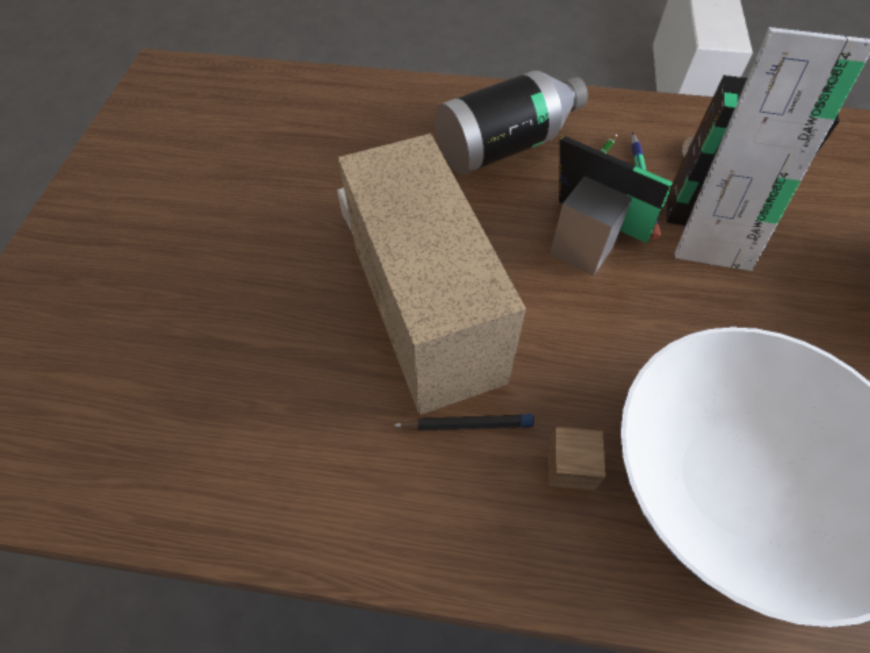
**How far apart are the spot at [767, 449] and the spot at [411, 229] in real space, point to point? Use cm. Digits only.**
30.1

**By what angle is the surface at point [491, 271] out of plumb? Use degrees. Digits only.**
90

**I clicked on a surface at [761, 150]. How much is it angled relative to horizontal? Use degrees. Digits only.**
74

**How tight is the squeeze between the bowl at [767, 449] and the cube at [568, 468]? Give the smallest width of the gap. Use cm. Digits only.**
1.4

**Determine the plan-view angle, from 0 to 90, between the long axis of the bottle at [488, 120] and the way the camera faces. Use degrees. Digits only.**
62

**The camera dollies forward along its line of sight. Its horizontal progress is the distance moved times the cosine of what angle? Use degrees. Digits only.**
59

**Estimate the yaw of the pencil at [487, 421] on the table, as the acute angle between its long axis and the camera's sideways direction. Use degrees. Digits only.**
2

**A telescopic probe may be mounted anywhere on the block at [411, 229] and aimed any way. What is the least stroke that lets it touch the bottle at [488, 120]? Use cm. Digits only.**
6.0

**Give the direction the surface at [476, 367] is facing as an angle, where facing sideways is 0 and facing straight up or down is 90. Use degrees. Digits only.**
0

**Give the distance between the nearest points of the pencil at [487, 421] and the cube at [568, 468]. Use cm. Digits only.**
1.5

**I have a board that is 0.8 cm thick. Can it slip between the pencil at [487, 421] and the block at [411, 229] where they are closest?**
No

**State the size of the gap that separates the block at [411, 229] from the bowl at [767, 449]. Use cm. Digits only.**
8.0

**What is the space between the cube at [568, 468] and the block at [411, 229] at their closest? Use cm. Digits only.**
5.5

